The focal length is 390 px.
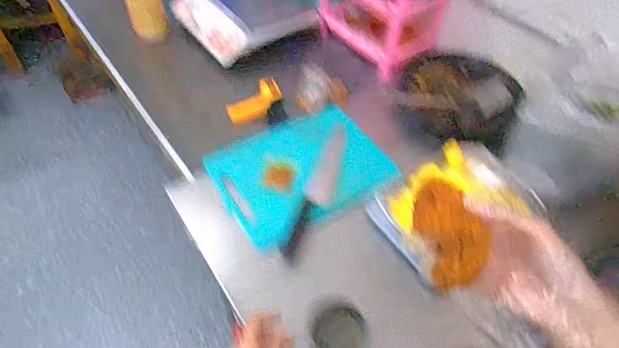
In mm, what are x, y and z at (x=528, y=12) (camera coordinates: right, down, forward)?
(452, -333, 812)

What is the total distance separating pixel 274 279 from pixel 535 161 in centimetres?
55.7

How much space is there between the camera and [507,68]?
89.6 centimetres

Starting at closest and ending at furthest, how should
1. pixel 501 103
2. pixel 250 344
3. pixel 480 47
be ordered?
pixel 250 344 → pixel 501 103 → pixel 480 47

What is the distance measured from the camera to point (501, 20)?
87.0 cm

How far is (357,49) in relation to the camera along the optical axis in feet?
3.42

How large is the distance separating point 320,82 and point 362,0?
0.25 meters

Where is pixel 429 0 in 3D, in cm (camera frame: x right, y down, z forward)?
(29.7, -43.0, 97.7)

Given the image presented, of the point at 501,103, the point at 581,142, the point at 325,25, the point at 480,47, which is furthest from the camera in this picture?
the point at 325,25

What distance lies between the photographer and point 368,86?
3.560 ft

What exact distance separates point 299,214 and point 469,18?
624 millimetres

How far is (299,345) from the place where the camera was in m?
0.63

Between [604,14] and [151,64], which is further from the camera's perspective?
[151,64]

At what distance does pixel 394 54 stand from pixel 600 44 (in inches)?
16.03

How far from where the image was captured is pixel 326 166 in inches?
30.63

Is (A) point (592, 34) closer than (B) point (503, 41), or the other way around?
(A) point (592, 34)

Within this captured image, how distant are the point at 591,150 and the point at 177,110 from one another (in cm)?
99.6

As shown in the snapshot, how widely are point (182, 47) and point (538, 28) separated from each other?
881mm

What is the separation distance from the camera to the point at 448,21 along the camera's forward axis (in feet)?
3.18

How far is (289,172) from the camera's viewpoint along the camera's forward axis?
2.549 ft

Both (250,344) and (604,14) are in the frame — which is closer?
(250,344)

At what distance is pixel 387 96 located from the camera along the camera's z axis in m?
1.04

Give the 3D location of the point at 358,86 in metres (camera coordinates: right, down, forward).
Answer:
(0.137, -0.246, 1.106)
